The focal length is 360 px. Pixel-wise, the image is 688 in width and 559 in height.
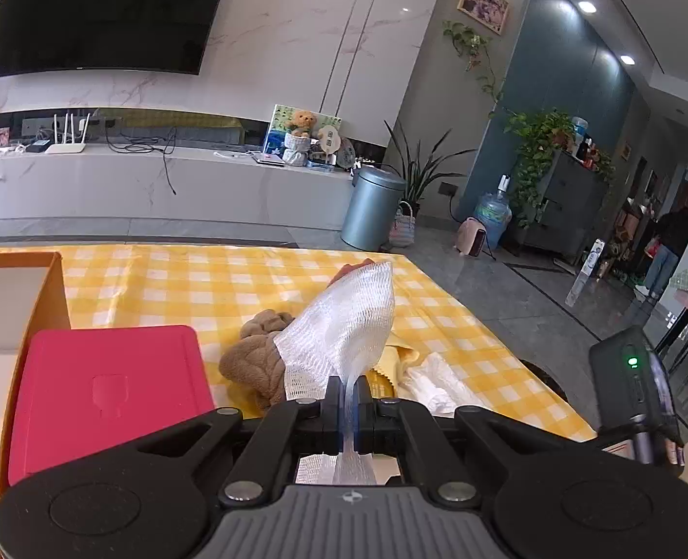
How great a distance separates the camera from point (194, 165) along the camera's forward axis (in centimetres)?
141.0

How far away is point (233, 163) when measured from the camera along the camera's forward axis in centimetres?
148.0

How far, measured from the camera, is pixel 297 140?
1.634 m

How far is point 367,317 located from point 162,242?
136.6 cm

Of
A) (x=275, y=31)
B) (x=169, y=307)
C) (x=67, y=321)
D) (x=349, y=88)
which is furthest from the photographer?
(x=349, y=88)

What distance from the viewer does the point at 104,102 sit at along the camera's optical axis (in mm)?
1260

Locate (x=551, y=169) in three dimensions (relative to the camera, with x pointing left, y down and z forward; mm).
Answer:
(-1485, -813, 2232)

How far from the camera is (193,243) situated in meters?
1.348

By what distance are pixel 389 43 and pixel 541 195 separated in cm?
151.2

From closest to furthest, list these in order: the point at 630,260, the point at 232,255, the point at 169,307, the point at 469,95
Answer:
the point at 169,307
the point at 232,255
the point at 469,95
the point at 630,260

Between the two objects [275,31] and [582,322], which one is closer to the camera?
[275,31]

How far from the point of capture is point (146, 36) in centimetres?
112.0

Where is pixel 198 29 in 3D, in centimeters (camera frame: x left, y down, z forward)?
(62.9, -108.2, 120.0)

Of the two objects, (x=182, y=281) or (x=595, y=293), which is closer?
(x=182, y=281)

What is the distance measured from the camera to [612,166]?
261.2 centimetres

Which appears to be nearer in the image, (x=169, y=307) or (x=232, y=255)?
(x=169, y=307)

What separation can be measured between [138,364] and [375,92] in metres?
1.957

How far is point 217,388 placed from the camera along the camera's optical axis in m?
0.310

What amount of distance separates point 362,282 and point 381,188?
155.5 centimetres

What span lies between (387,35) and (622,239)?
373.9 centimetres

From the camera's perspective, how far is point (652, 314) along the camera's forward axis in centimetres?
256.8

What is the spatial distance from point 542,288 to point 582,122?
1.576 m

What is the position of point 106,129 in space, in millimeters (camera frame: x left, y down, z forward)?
(1101, -710, 1326)
